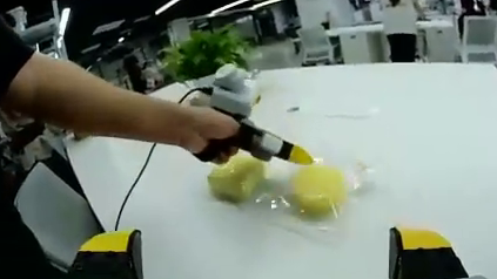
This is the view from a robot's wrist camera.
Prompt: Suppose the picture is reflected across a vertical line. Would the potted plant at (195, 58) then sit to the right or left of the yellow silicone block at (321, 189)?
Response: right

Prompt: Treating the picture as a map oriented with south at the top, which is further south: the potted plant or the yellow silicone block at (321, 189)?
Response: the potted plant

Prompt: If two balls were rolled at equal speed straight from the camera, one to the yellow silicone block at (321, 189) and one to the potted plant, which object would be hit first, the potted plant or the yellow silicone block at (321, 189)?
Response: the yellow silicone block

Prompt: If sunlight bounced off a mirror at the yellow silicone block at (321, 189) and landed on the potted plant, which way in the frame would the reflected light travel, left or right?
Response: left

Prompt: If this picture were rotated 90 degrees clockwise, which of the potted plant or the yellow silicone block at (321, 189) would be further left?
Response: the yellow silicone block

